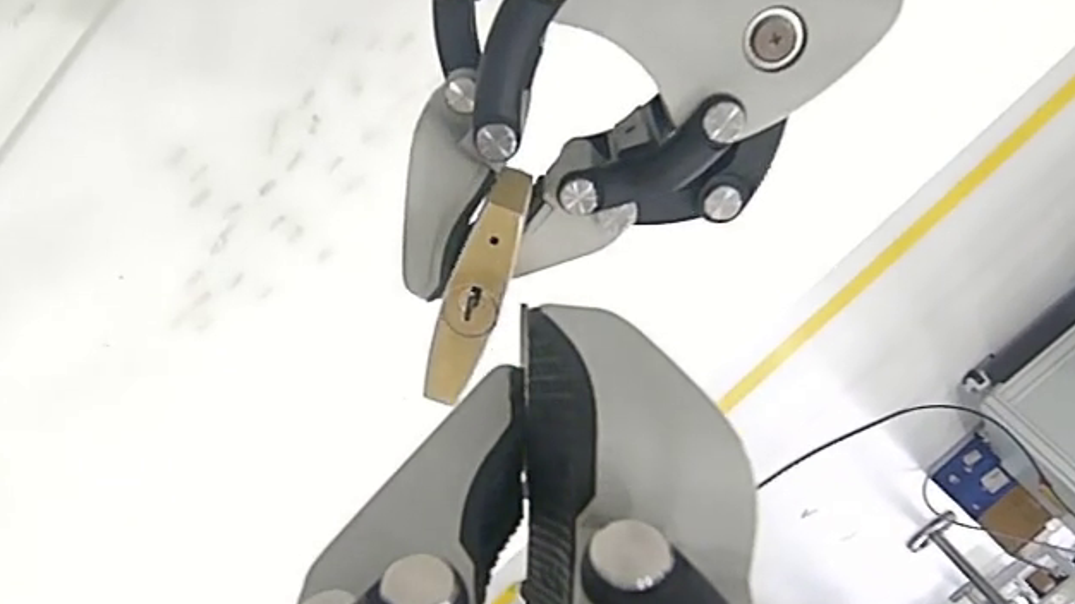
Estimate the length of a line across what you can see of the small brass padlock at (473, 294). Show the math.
Actual size ≈ 5.3 cm
Opposite edges: (438, 401), (515, 170)
Size in pixels = √((515 - 438)² + (401 - 170)²) = 243 px
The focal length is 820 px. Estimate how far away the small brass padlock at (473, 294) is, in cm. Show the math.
Depth = focal length × actual size / size in pixels = 820 × 5.3 / 243 = 17.9 cm
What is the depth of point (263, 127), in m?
0.284
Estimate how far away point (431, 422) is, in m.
0.444
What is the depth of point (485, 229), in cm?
16.9
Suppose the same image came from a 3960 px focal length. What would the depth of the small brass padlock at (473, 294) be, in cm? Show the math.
Depth = focal length × actual size / size in pixels = 3960 × 5.3 / 243 = 86.4 cm
